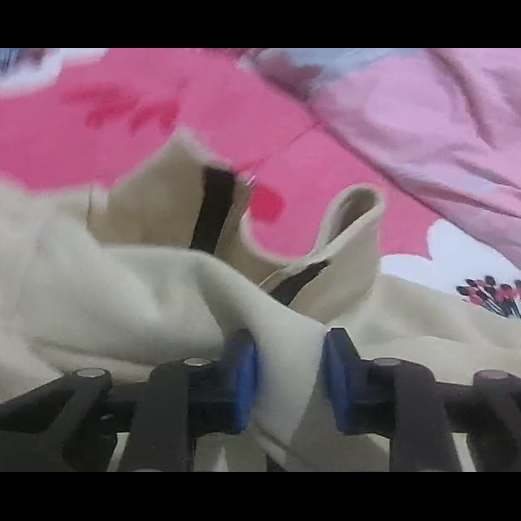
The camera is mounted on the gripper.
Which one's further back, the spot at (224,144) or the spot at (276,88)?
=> I think the spot at (276,88).
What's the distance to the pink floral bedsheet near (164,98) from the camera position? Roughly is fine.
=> Around 470 mm.
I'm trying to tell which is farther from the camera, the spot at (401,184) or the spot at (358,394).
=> The spot at (401,184) is farther.
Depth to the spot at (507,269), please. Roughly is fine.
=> 361 mm from the camera.
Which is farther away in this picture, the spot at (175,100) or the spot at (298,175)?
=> My answer is the spot at (175,100).
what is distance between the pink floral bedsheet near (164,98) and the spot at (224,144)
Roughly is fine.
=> My estimate is 101 mm.
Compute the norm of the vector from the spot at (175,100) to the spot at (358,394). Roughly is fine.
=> About 435 mm, straight-line.
